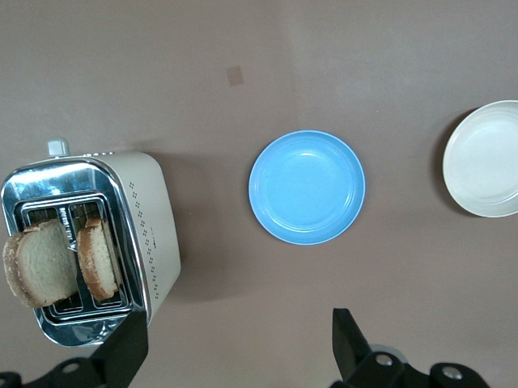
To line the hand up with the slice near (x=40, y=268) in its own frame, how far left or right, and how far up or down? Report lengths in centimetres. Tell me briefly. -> It's 25.4 centimetres left and 4.1 centimetres down.
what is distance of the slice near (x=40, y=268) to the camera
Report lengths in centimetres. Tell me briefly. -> The slice near (x=40, y=268) sits 37.2 centimetres from the camera.
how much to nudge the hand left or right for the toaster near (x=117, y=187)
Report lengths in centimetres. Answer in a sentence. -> I need to move sideways to line up with the toaster near (x=117, y=187), and the move is 16.4 centimetres left.
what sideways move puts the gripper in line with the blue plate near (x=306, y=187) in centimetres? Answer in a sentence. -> The left-right offset of the blue plate near (x=306, y=187) with respect to the end effector is 8.8 centimetres right.
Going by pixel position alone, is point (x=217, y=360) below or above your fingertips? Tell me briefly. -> Point (x=217, y=360) appears below the fingertips in the 2D image.
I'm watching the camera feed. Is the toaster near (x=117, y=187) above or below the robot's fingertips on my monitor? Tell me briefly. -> The toaster near (x=117, y=187) appears above the robot's fingertips in the picture.
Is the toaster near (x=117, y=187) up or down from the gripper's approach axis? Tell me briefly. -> You'd move up.
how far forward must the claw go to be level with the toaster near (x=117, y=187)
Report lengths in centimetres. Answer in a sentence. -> Ignoring sideways offset, the toaster near (x=117, y=187) is ahead of the fingertips along the tool axis by 21.8 centimetres.
